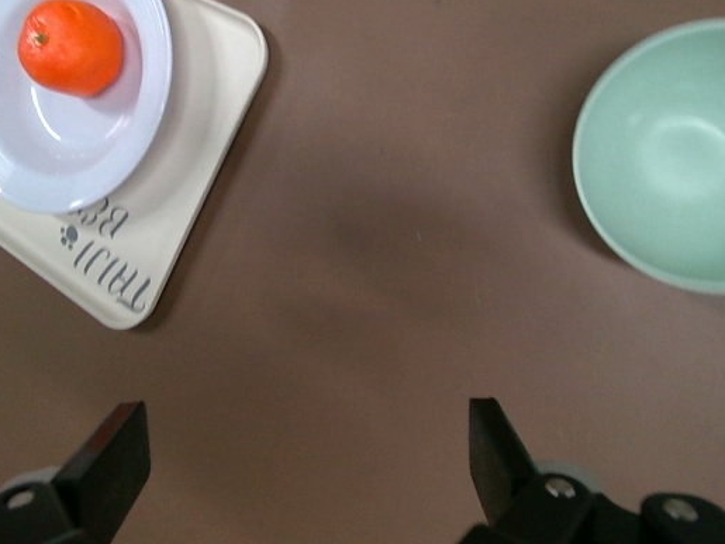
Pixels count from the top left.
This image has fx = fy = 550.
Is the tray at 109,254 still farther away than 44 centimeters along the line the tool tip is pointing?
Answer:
No
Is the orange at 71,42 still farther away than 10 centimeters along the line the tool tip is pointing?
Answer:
Yes
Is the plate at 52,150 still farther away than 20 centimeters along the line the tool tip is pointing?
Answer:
Yes
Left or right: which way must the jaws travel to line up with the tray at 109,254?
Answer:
Left
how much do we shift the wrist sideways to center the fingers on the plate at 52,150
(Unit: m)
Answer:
0.234 meters to the left
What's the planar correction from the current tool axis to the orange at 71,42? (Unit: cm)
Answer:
19.0 centimeters to the left and 15.3 centimeters up
